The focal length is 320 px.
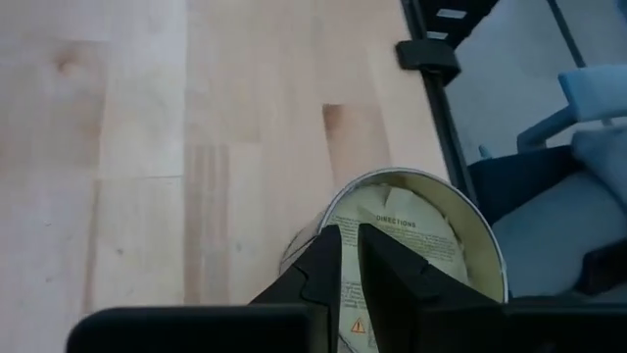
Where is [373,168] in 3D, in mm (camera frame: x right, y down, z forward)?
(41, -8, 229)

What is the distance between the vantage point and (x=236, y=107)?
0.22 meters

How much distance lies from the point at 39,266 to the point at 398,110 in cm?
24.9

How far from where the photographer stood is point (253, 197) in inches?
7.89

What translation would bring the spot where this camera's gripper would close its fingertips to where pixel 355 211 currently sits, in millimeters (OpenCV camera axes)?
(6, -6, 19)

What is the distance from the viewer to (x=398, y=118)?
251 millimetres

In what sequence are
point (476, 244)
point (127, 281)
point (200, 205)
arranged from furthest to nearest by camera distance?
point (200, 205)
point (127, 281)
point (476, 244)

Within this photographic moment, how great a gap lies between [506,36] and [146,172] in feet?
4.82

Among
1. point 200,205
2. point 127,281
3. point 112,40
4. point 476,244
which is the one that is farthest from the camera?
point 112,40

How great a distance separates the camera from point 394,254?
8.0 centimetres

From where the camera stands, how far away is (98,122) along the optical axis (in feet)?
0.64

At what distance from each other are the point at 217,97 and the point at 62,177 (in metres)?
0.10

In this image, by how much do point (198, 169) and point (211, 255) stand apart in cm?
5.5

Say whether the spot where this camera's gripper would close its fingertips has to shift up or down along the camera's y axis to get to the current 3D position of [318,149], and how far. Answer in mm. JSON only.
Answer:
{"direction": "up", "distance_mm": 40}

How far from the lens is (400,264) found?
74 millimetres

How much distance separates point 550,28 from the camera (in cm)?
133.0

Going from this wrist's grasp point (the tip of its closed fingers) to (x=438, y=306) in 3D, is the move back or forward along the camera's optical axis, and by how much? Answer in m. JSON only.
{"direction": "back", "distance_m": 0.053}

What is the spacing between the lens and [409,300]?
0.204 ft

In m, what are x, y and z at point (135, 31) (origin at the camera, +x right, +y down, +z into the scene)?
(-0.128, -0.105, 0.223)

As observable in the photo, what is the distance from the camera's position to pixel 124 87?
207mm

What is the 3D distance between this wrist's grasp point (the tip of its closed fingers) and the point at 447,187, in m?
0.05

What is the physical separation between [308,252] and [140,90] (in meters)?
0.19

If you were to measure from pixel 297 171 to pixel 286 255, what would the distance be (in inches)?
2.21

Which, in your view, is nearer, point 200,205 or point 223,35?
point 200,205

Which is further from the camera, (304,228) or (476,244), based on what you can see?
(304,228)

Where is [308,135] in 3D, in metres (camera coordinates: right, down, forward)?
(-0.006, -0.031, 0.226)

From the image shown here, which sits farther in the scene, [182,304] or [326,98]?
[326,98]
